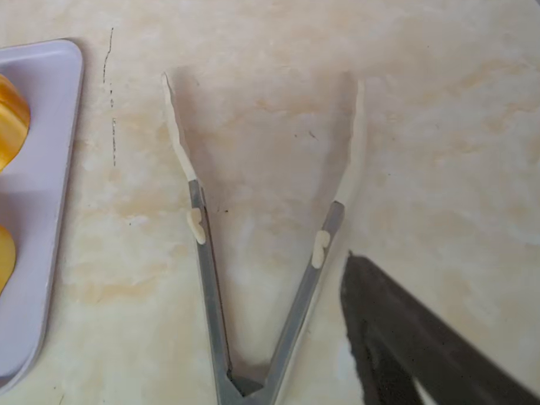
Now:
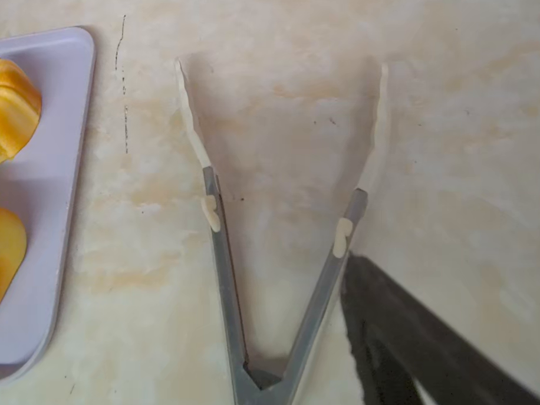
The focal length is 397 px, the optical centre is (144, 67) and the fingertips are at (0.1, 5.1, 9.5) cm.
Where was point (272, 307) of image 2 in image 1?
[254, 317]
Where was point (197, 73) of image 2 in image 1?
[183, 87]
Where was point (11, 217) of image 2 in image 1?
[0, 231]
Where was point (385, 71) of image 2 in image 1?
[361, 86]
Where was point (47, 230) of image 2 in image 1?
[36, 243]
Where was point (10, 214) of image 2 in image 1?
[0, 228]
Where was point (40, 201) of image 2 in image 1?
[29, 214]
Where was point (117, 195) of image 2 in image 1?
[105, 207]
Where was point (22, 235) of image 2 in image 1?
[11, 249]
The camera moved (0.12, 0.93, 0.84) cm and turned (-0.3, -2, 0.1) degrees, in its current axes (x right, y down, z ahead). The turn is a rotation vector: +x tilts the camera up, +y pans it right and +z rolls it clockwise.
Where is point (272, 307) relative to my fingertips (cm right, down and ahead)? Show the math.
Match in image 1: (254, 317)
Lens distortion: small
Corrected for the turn = (254, 317) rotated by (0.3, 2, -0.1) degrees = (269, 316)
Disparity in y = 316 − 307 = 9 px, too small to triangulate
Depth by eye ≈ 23.2 cm
Right of the camera ≈ 7.5 cm
Down from the camera ≈ 13.1 cm
Offset = (right, down, depth) − fingertips = (7.5, 13.1, 23.2) − (0.1, 5.1, 9.5) = (7.4, 8.0, 13.7) cm
Between the fingers? no
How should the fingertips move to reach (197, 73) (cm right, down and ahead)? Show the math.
Match in image 1: (183, 87)
Lens distortion: small, but non-square pixels can throw off triangulation
Depth by eye ≈ 34.3 cm
Right of the camera = (x − centre x) × depth ÷ focal length = (197 − 144) × 34.3 ÷ 397 = 4.6 cm
Down from the camera = (y − centre y) × depth ÷ focal length = (73 − 67) × 34.3 ÷ 397 = 0.5 cm
Offset = (right, down, depth) − fingertips = (4.6, 0.5, 34.3) − (0.1, 5.1, 9.5) = (4.5, -4.6, 24.8) cm
Between the fingers? no
